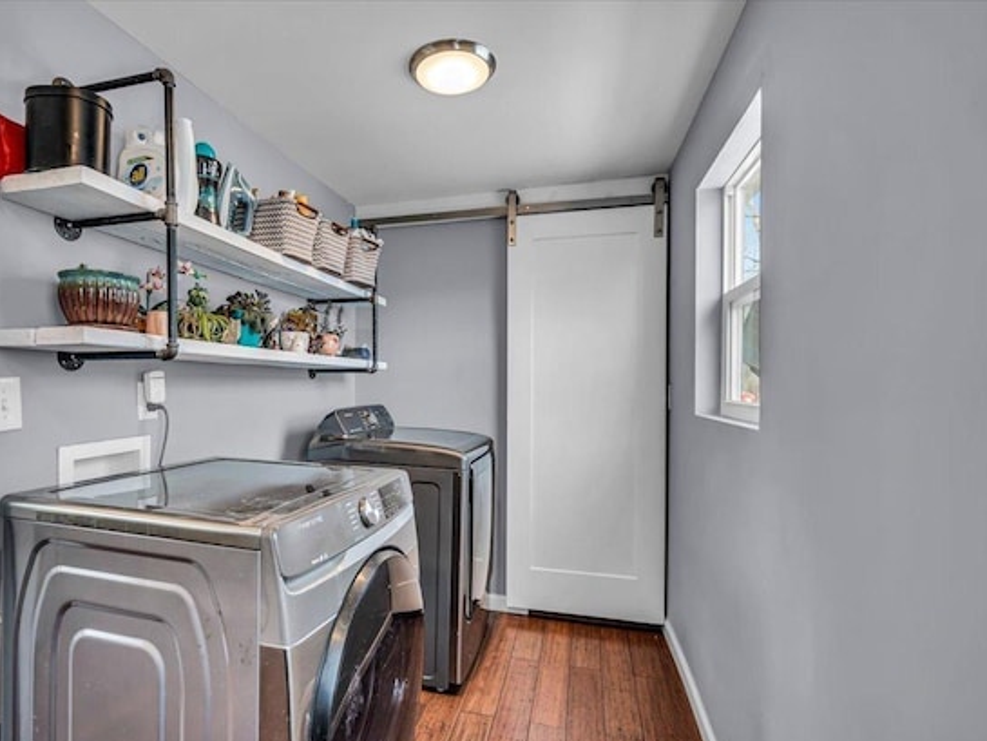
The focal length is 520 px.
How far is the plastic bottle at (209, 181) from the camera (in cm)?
151.5
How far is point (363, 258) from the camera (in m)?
2.279
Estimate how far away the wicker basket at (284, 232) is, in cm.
178.5
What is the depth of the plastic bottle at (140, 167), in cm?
134.6
